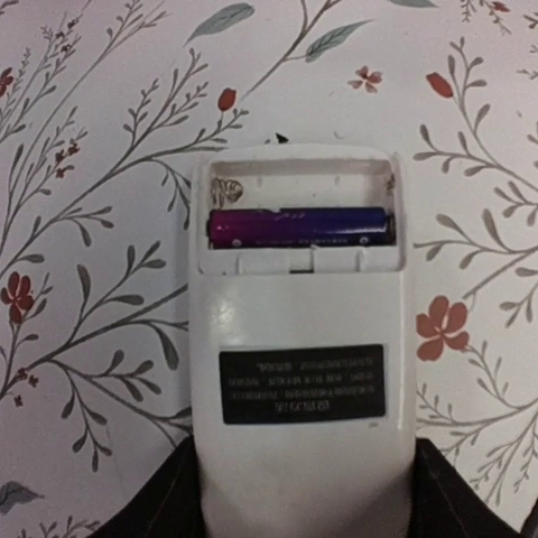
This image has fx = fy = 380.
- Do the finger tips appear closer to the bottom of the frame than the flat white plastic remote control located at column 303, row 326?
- yes
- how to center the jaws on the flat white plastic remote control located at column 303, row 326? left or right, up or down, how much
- 0.1 cm left, 3.8 cm up
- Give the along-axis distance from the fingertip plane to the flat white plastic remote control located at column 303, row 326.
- 0.8 cm
